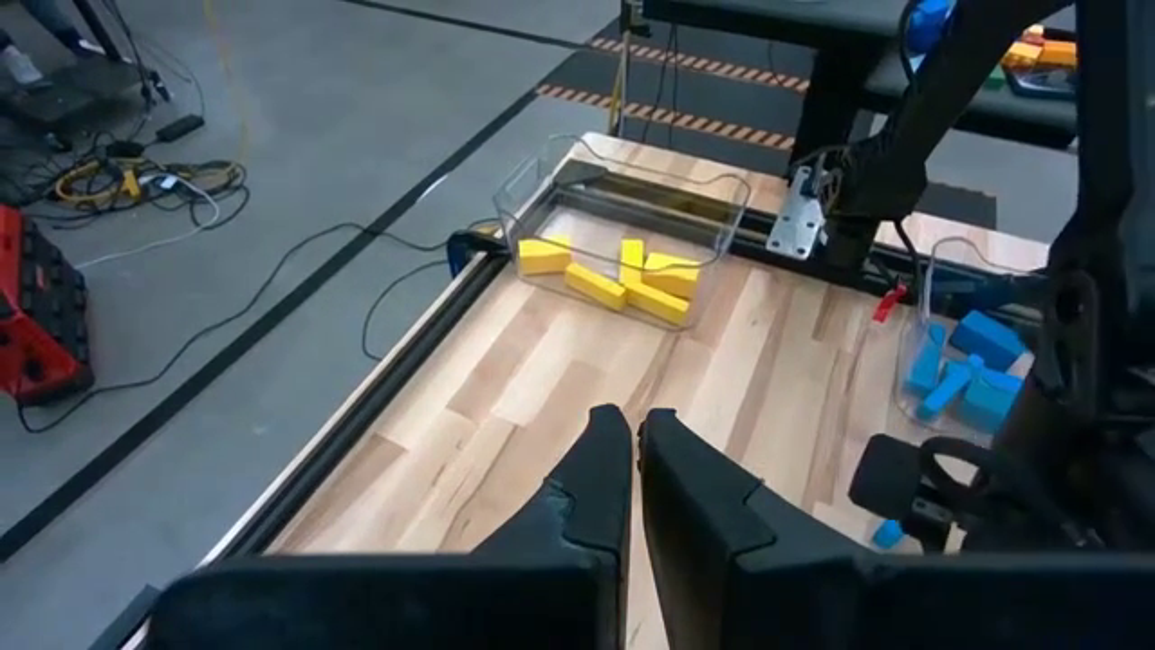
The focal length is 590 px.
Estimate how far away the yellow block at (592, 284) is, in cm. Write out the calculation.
Physical size ≈ 7.9 cm
Endpoints: (565, 271), (625, 301)
Apparent size = sqrt((625 - 565)^2 + (301 - 271)^2) = 67 px
Depth = focal length * physical size / apparent size = 590 * 7.9 / 67 = 69.6 cm
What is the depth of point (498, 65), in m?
3.044
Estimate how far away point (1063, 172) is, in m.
2.236
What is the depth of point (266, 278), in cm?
198.5
